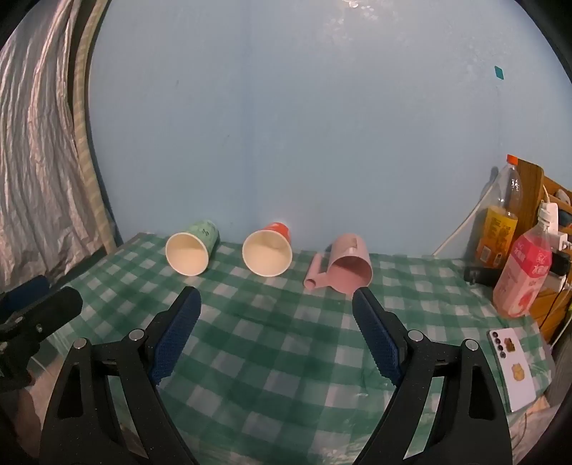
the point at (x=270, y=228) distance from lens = 40.2 centimeters
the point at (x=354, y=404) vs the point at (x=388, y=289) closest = the point at (x=354, y=404)
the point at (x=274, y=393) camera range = 19.2 centimeters
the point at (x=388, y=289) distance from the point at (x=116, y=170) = 74.4 centimeters
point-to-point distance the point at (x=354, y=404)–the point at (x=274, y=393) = 8.8 centimeters
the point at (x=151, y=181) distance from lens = 49.3 centimeters
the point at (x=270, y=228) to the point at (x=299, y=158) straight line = 14.3 centimeters
